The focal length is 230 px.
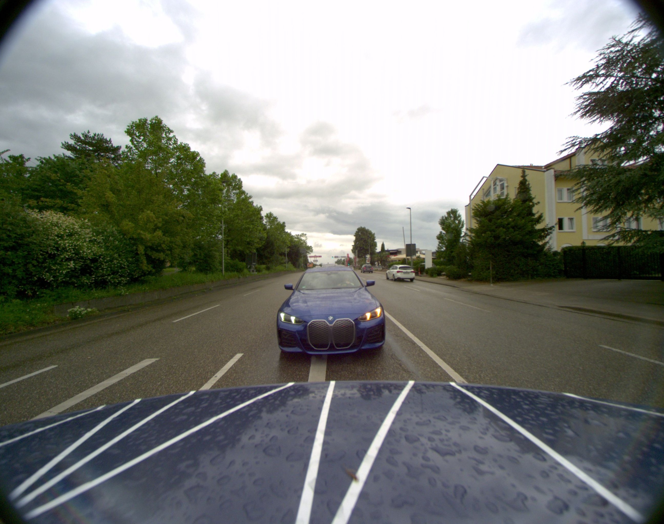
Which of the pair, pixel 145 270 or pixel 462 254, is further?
pixel 462 254

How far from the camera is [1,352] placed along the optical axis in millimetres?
5627

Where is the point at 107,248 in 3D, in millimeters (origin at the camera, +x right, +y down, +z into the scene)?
(-9286, -662, 9578)

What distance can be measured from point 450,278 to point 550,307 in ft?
37.7

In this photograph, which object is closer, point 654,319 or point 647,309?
point 654,319

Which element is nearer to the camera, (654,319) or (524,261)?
(654,319)

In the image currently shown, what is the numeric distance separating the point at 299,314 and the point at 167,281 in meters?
14.0

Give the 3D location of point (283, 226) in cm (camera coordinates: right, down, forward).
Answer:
(-942, -725, 4402)

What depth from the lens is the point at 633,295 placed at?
943 cm

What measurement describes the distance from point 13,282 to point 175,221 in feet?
21.1

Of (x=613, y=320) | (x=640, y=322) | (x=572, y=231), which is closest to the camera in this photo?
(x=640, y=322)

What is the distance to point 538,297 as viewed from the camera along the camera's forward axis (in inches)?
422

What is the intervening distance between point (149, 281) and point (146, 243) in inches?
181

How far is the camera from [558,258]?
51.2 ft

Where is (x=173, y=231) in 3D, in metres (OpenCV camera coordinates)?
(-8.33, -1.73, 12.17)

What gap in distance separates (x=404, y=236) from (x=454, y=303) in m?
26.4

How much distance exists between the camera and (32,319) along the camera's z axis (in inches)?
269

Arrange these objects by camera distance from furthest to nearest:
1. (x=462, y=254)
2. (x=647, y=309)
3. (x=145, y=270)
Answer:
(x=462, y=254)
(x=145, y=270)
(x=647, y=309)

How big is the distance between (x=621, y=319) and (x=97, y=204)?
19.7 meters

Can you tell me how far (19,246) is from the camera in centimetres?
691

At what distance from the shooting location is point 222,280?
19.1 meters

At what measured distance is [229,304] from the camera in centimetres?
1081

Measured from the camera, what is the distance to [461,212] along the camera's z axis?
4352 cm
